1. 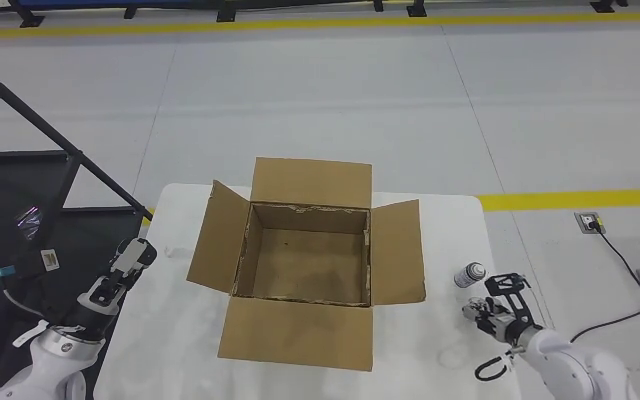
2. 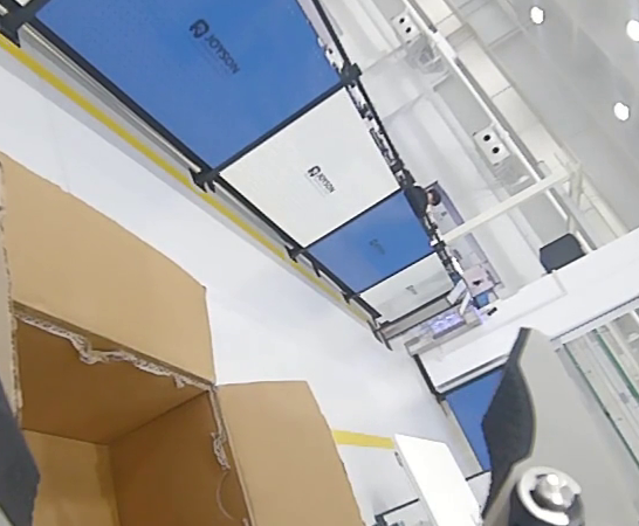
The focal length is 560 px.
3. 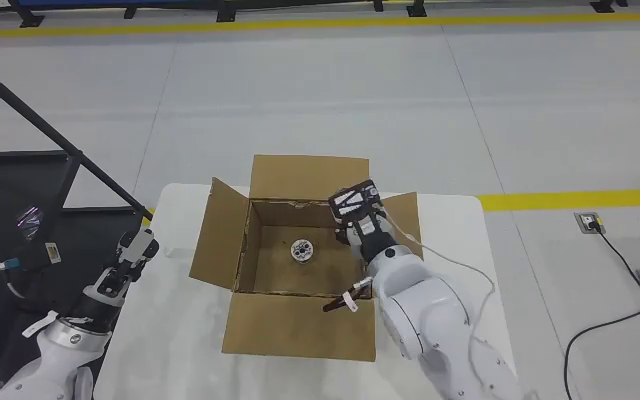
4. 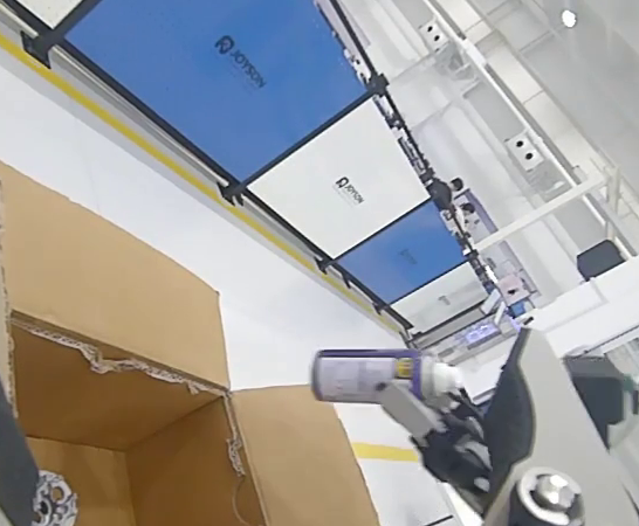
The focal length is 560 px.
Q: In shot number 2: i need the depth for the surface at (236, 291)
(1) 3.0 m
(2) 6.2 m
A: 1
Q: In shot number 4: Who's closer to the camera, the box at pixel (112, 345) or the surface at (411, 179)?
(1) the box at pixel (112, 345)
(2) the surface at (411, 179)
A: 1
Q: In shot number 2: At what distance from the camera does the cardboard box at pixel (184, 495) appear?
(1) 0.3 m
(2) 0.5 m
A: 2
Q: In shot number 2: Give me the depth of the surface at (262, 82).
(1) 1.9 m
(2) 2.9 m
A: 2
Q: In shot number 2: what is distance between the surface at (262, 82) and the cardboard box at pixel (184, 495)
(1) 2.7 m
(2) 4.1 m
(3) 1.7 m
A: 1
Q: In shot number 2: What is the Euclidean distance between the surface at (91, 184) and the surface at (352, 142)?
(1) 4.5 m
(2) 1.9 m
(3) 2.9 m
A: 2
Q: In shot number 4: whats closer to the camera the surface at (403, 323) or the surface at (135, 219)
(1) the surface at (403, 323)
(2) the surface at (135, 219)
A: 2
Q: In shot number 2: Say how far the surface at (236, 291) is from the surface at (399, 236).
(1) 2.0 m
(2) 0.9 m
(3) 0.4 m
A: 1
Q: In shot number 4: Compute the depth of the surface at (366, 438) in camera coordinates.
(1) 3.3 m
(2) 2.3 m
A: 1
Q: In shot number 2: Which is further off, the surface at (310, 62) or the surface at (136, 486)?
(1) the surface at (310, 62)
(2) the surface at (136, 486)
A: 1
